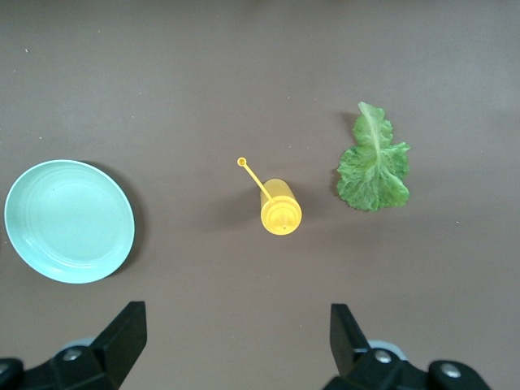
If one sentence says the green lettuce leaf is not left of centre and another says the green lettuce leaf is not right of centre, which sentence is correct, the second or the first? The first.
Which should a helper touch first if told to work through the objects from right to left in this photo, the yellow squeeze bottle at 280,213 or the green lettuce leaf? The green lettuce leaf.
